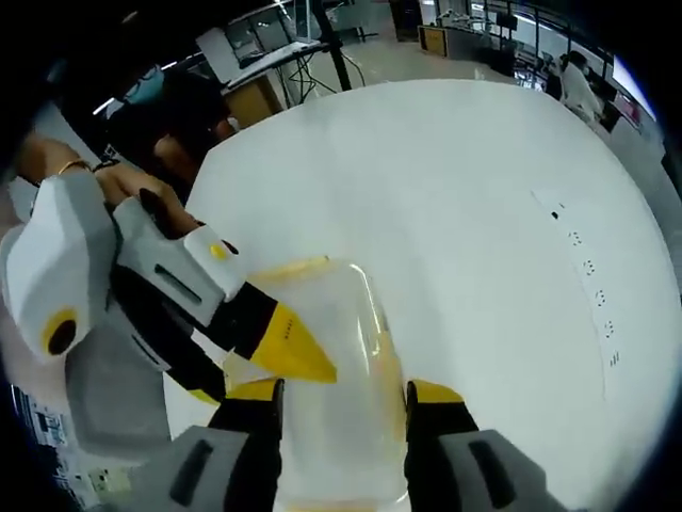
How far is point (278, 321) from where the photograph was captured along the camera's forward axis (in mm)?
90

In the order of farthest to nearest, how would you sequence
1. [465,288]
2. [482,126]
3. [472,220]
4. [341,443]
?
[482,126]
[472,220]
[465,288]
[341,443]

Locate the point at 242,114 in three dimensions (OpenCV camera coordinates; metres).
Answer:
(-0.779, -1.252, 1.286)

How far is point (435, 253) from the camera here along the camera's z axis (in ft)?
0.68

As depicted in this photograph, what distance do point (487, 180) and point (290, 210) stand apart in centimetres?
26.2

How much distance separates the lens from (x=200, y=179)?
40.1 centimetres

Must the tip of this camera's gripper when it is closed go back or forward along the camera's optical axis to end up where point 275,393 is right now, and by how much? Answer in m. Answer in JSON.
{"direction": "back", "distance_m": 0.042}

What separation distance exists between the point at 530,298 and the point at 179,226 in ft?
0.90

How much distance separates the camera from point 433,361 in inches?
6.67

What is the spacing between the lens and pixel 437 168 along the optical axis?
0.25 m

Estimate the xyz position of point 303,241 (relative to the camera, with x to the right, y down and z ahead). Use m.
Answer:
(-0.044, -0.038, 0.248)

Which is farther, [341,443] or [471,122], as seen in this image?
[471,122]

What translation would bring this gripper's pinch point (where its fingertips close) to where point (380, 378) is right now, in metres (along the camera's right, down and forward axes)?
(0.021, 0.032, 0.047)

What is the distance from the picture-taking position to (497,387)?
14.3cm

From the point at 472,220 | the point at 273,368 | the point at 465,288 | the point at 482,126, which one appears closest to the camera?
the point at 273,368

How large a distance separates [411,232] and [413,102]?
0.33m

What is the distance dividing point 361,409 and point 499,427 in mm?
130

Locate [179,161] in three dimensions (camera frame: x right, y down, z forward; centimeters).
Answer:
(-59.2, -41.4, 57.7)

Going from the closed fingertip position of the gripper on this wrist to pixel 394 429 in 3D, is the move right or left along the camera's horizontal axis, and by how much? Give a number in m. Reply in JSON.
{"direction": "right", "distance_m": 0.033}

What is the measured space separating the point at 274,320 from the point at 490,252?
21.2cm

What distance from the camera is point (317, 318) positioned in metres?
0.21

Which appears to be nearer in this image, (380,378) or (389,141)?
(380,378)

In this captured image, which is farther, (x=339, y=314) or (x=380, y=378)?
(x=339, y=314)

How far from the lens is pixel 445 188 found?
0.23 meters

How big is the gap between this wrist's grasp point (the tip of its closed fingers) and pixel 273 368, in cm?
5.9

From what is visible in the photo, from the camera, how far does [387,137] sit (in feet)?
0.98

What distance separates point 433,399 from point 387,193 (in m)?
0.23
